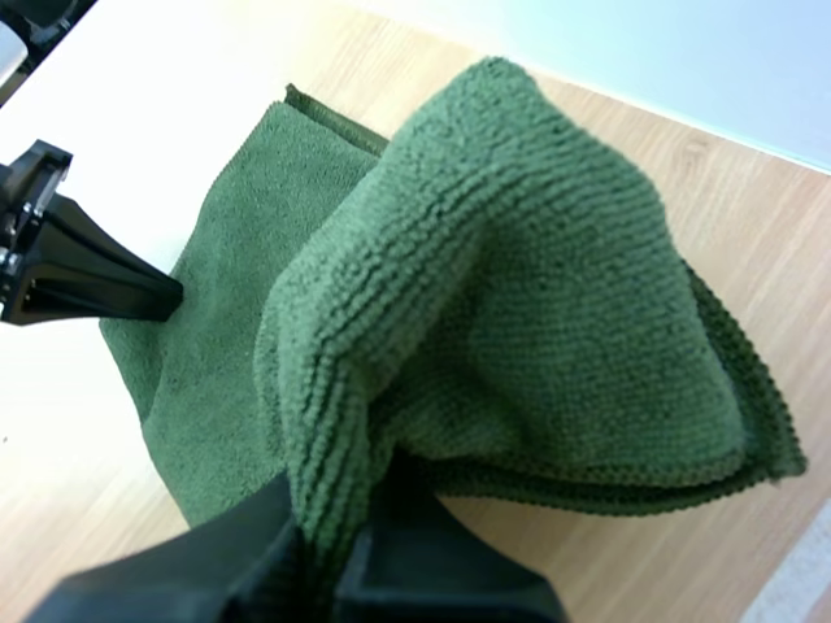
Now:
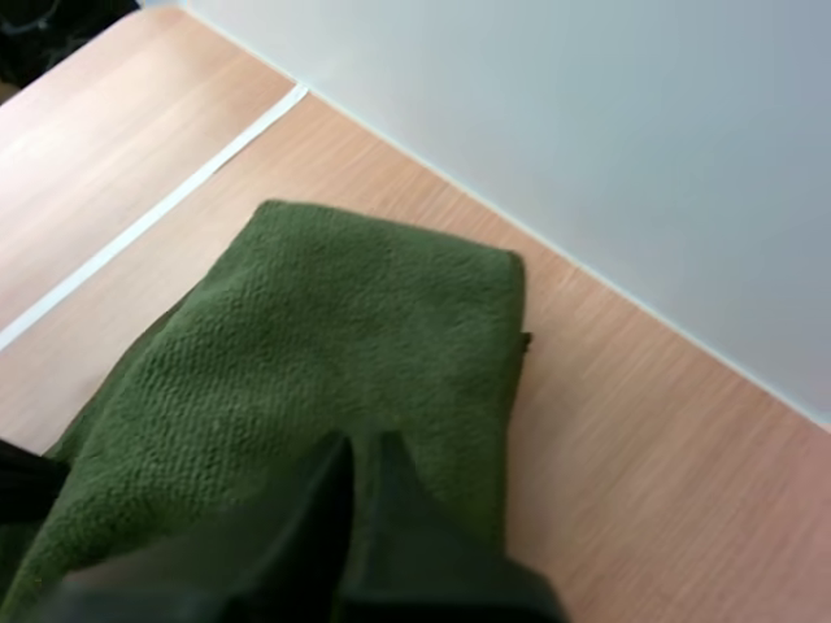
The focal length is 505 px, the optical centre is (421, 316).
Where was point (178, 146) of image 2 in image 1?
[192, 43]
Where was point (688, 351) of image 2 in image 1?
[559, 84]
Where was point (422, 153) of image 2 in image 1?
[370, 0]
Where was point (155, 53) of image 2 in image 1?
out of view
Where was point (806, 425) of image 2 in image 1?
[636, 109]
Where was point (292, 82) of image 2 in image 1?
out of view
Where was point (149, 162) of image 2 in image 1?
[172, 60]
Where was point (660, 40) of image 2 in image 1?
out of view
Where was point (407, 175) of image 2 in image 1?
[361, 20]
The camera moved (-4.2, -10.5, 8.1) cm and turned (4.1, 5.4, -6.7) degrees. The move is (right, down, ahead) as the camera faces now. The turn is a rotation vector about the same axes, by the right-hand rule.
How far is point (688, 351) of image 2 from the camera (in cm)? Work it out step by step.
Same point in image 1: (559, 84)
Lens distortion: small
Without the rotation = (559, 84) rotated by (-4.1, -5.4, 6.7) degrees = (529, 145)
Shift in y = 145 - 351 = -206 px
Pixels from centre = 145 - 316 = -171 px
Depth = (focal length · move down - pixels from centre · move ahead) / shift = (505 · (-10.5) - (-171) · 8.1) / (-206) = (-5302.5 - (-1385.1)) / (-206) = -3917.4 / (-206) = 19.0 cm
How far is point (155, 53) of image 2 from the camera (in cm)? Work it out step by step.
Same point in image 1: out of view, so can't triangulate
Depth ≈ 37.1 cm
